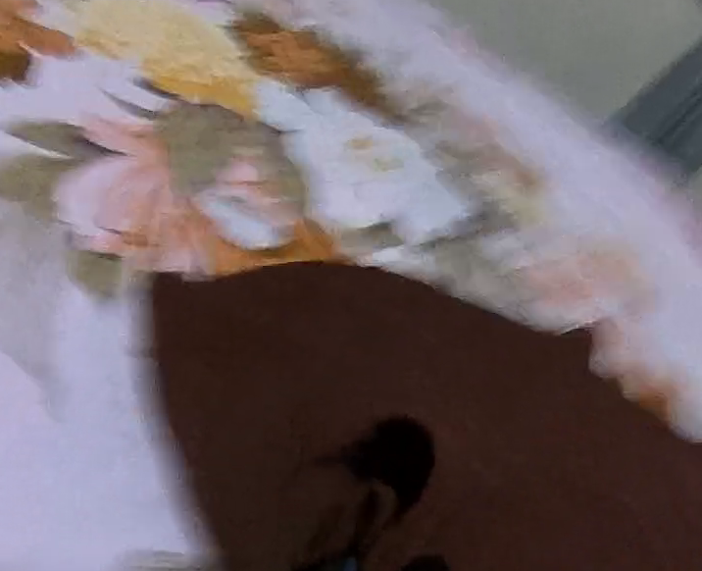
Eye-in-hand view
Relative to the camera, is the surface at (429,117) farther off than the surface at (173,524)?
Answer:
Yes.
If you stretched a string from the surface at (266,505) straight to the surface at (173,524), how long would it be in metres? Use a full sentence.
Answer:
The vector from the surface at (266,505) to the surface at (173,524) has a length of 0.024m.
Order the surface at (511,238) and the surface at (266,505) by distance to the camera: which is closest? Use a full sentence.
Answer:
Comparing how far the surface at (511,238) and the surface at (266,505) are from the camera, the nearer is the surface at (266,505).
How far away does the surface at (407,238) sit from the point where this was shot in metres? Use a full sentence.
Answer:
The camera is separated from the surface at (407,238) by 0.325m.
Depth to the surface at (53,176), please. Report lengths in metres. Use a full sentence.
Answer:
Looking through the camera, the surface at (53,176) is about 0.211m away.
